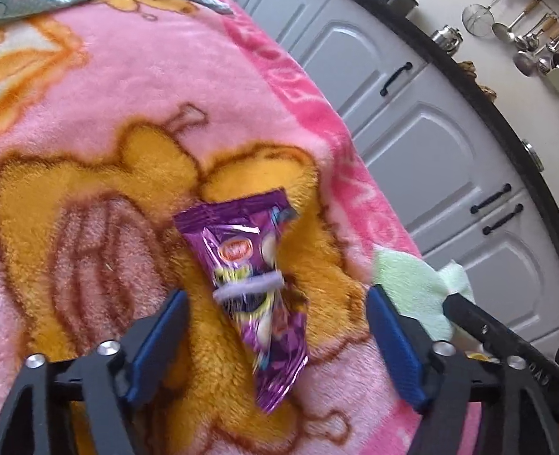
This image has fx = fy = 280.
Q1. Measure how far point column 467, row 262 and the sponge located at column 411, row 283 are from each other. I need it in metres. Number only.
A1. 0.613

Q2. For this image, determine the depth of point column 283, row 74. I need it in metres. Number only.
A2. 0.276

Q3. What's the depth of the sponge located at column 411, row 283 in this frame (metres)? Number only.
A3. 0.165

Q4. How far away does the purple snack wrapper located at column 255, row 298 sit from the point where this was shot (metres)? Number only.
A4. 0.105

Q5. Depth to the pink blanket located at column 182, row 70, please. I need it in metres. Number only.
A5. 0.192

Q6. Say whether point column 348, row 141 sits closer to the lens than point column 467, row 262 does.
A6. Yes.

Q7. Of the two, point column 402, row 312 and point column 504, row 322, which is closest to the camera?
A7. point column 402, row 312

